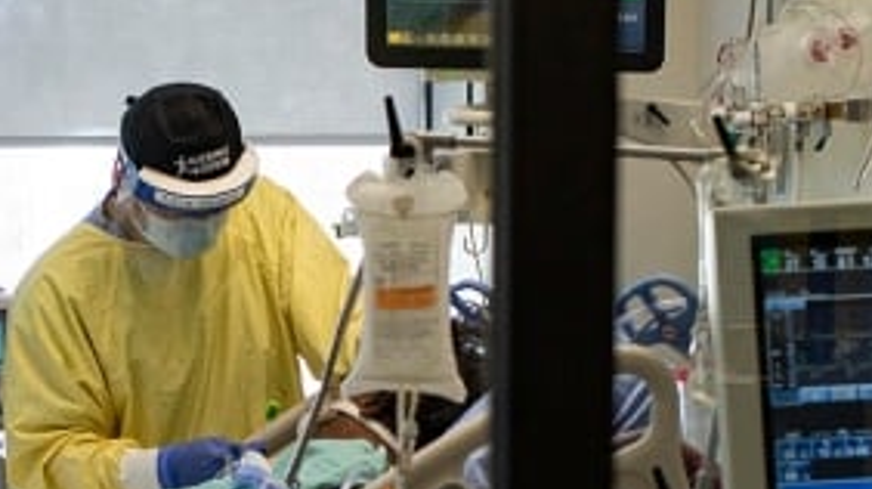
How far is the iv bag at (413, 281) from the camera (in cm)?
293.0
